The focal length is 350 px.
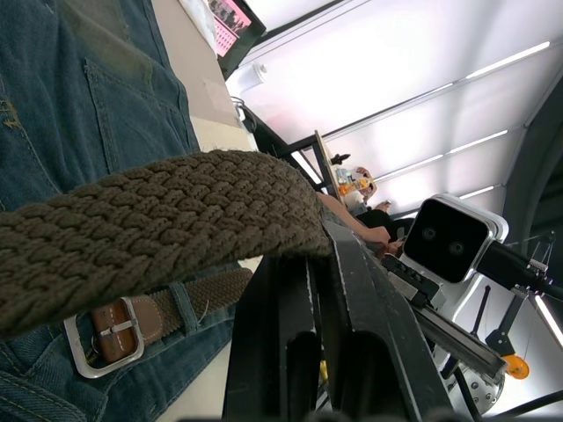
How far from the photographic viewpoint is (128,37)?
37.7 centimetres

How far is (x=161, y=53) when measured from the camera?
1.436ft

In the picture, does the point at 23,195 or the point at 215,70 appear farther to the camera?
the point at 215,70

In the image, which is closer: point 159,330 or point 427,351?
point 427,351

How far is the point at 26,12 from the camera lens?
0.240 meters

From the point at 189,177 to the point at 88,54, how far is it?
0.303 metres

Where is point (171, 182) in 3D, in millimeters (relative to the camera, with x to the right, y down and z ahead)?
(-22, -5, 68)

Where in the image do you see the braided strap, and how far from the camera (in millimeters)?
[177, 221], 62 millimeters

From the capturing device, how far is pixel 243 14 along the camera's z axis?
2.962ft

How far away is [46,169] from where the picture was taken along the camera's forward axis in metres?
0.215

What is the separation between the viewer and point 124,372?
21.3 cm

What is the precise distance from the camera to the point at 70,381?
0.178 metres

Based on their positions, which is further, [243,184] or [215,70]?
[215,70]

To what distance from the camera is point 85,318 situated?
0.201 m

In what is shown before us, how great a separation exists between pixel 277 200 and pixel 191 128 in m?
0.401

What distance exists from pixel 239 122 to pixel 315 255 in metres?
0.635

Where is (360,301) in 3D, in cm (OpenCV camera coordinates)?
(1.4, 1.7, 6.3)
